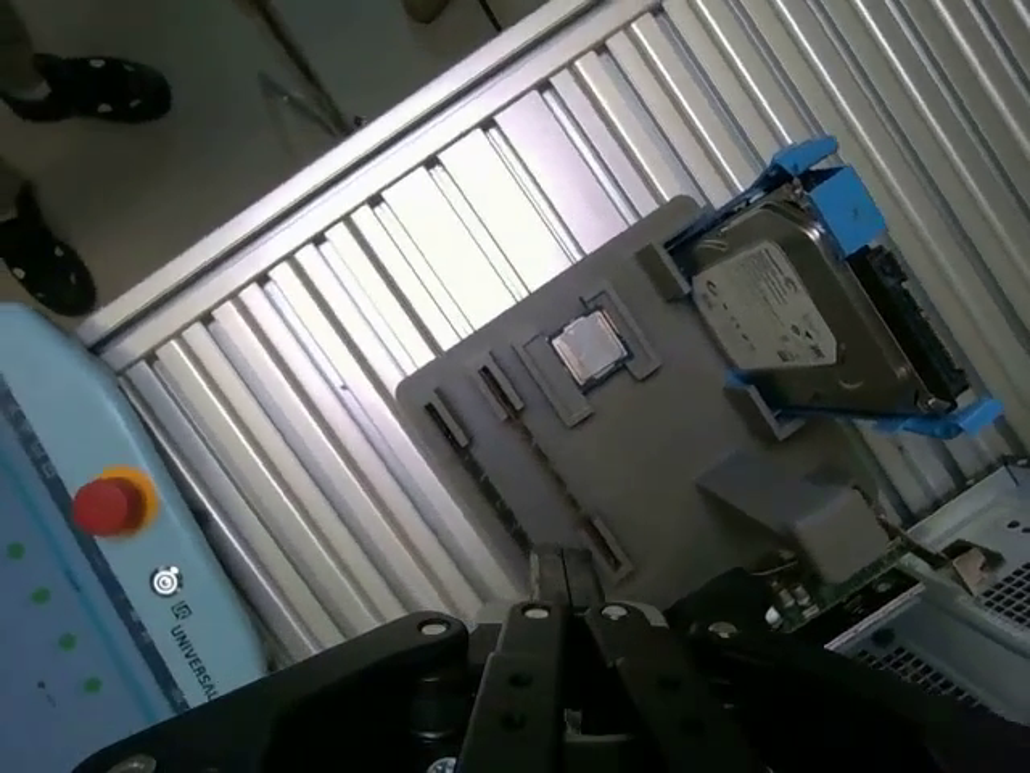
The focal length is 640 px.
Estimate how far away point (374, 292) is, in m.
0.369
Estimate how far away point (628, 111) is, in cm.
36.8
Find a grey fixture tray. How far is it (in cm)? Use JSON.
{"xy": [676, 437], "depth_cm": 37.1}
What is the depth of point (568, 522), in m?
0.370
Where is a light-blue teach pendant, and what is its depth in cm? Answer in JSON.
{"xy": [97, 549], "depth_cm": 34.0}
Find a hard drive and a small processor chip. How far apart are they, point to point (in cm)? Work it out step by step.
Hard drive: pixel (789, 314), depth: about 27.1 cm
Small processor chip: pixel (583, 348), depth: about 35.5 cm
Gap in the image plane: about 8.0 cm
Depth gap = 35.5 - 27.1 = 8.4 cm
Total distance = sqrt(gap in the image plane^2 + depth gap^2) = sqrt(8.0^2 + 8.4^2) = 11.6 cm
